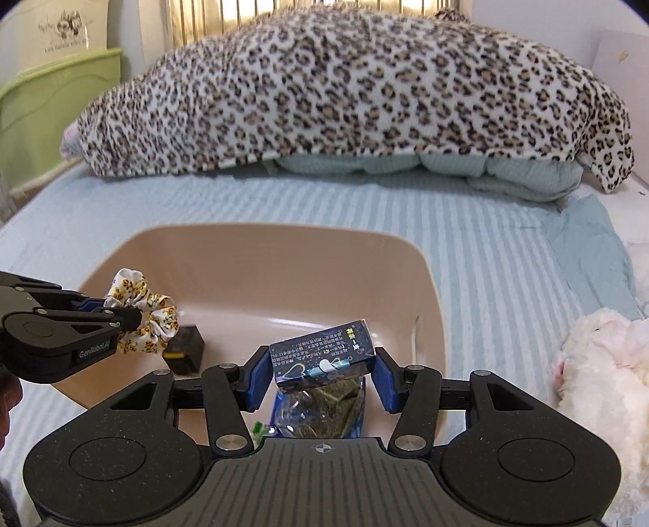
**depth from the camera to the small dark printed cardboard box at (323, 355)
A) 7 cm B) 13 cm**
B) 13 cm

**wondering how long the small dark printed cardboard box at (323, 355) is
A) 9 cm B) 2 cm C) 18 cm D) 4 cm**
D) 4 cm

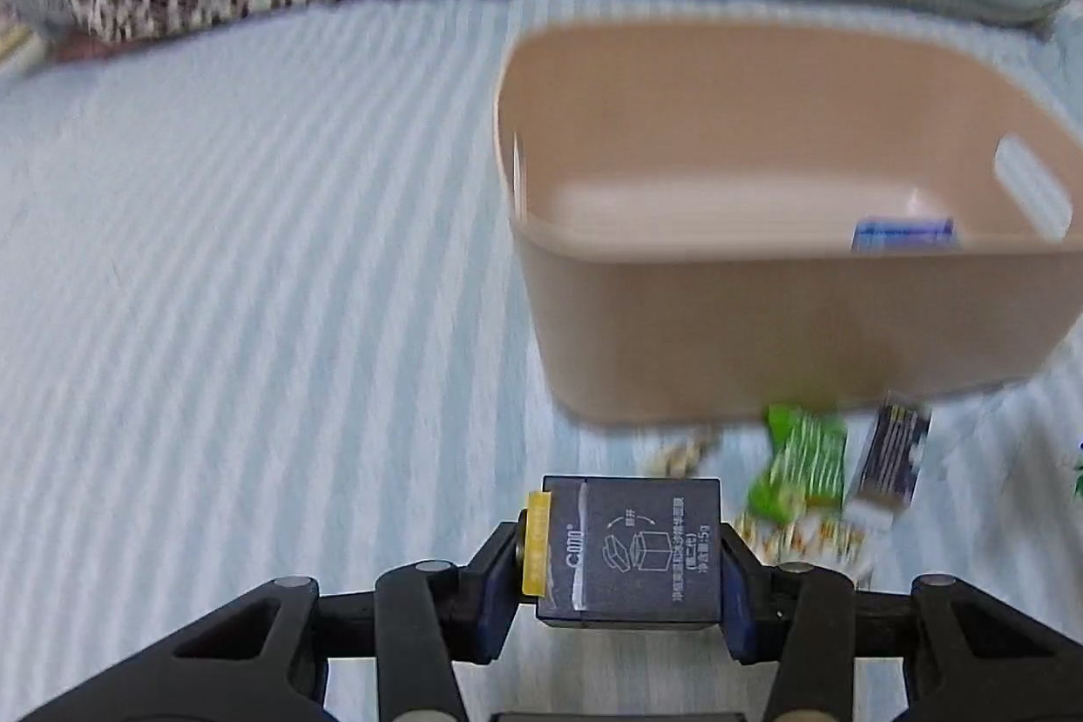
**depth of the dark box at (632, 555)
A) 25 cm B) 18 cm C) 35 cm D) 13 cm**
D) 13 cm

